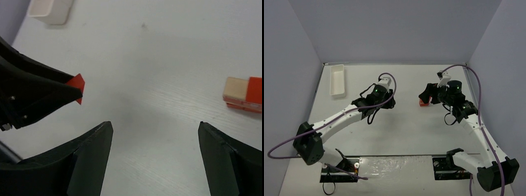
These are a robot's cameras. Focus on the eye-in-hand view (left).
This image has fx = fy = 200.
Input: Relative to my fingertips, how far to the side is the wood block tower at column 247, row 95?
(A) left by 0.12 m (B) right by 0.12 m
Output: B
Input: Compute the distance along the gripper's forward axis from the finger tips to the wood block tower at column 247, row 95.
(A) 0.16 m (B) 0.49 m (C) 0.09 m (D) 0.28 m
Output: C
